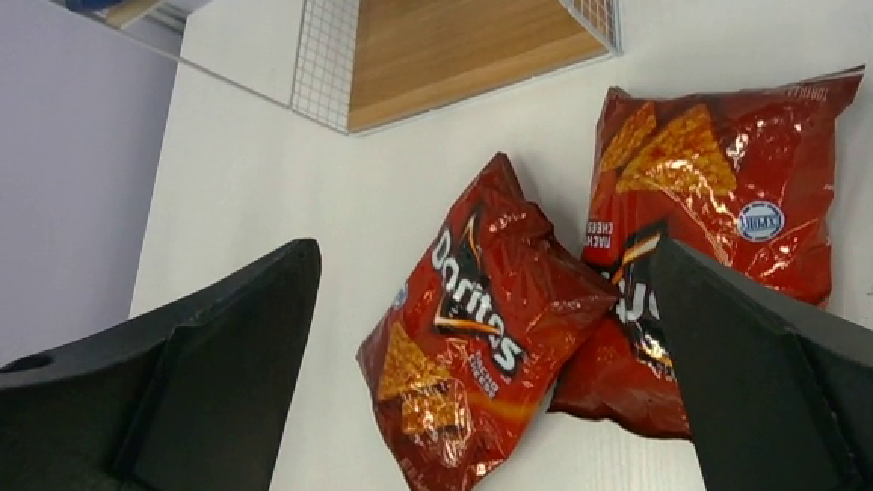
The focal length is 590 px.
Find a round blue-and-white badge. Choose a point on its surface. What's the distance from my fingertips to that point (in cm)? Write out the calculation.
Where the fingertips would meet: at (482, 252), depth ≈ 14.9 cm
Round blue-and-white badge: at (760, 218), depth ≈ 31.9 cm
Ahead = object depth - fingertip depth = 31.9 - 14.9 = 17.0 cm
Right of the fingertips ≈ 14.9 cm
Down from the fingertips ≈ 0.4 cm
Distance = √(ahead² + right² + down²) = √(17.0² + 14.9² + 0.4²) = 22.6 cm
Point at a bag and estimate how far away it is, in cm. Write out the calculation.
Pixel: (722, 172)
Edges: (587, 223), (830, 264)
Apparent span = √((830 - 587)² + (264 - 223)²) = 246 px
Real span ≈ 13.7 cm
Depth = focal length · real span / apparent span = 590 · 13.7 / 246 = 32.9 cm
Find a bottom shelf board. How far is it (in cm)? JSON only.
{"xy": [461, 21], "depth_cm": 55.1}
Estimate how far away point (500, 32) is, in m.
0.519
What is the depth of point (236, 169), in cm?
73.5
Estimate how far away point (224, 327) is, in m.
0.098
